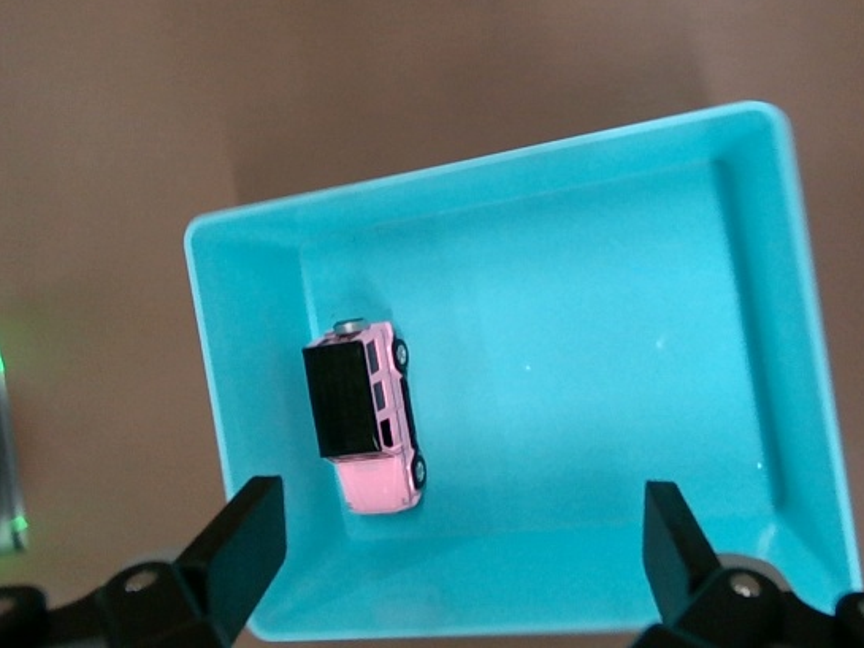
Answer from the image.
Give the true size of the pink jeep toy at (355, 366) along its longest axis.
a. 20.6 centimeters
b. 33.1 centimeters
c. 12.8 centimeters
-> c
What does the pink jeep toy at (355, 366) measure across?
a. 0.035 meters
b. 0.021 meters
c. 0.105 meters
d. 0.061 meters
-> d
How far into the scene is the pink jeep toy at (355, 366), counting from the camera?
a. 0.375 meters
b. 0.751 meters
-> a
